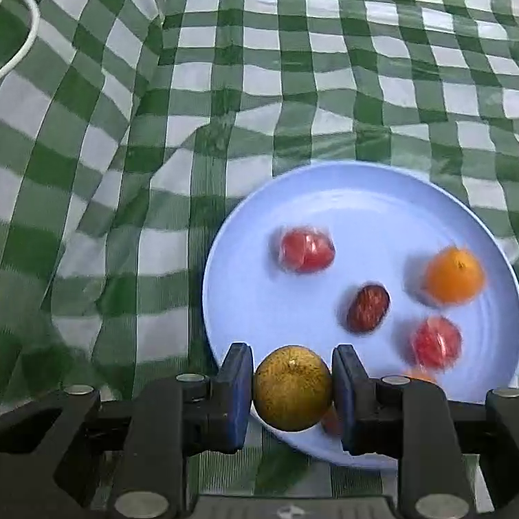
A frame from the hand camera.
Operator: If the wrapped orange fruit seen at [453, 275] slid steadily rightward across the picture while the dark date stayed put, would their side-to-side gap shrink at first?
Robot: no
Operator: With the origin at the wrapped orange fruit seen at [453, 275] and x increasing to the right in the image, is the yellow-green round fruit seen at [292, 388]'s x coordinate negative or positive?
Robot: negative
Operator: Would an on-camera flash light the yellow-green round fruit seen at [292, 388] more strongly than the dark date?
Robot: yes
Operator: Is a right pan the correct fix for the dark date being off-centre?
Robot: yes
